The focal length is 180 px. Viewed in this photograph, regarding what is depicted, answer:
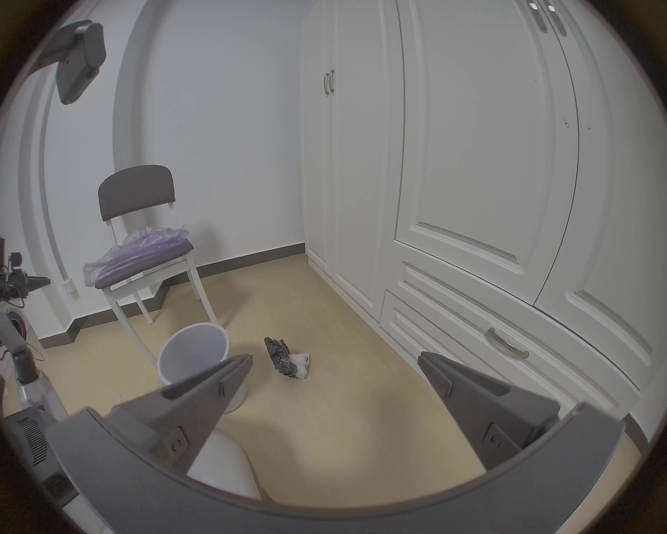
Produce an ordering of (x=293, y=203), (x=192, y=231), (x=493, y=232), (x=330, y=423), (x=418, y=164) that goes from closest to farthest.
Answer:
(x=493, y=232)
(x=418, y=164)
(x=330, y=423)
(x=192, y=231)
(x=293, y=203)

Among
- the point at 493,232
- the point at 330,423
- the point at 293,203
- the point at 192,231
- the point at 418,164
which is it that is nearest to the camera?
the point at 493,232

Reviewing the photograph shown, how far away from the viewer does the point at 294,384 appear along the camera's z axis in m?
0.558

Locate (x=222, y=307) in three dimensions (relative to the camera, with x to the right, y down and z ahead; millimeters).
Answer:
(-619, 225, 897)

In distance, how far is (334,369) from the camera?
24.24 inches

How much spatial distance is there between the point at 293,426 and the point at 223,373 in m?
0.567

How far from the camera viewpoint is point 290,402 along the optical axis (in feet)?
1.638

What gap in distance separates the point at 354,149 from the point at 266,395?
3.004 ft

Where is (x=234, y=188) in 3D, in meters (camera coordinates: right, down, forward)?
(-0.659, -0.522, 1.049)

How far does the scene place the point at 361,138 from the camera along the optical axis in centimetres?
53.0

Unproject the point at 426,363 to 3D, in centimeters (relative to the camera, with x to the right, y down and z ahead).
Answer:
(5.0, 5.1, 8.3)

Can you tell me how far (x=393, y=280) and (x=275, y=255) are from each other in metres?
1.062

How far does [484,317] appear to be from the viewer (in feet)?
1.063

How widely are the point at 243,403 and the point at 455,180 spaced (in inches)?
34.41

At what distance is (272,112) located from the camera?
93.6 cm

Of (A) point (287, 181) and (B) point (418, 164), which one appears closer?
(B) point (418, 164)

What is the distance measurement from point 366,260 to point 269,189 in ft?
2.995

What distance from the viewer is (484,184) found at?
0.898ft

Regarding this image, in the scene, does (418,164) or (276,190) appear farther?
(276,190)

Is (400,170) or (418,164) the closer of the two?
(418,164)

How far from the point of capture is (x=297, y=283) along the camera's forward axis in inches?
44.50

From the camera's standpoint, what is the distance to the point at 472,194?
11.91 inches

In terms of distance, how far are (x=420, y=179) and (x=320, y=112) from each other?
0.647m
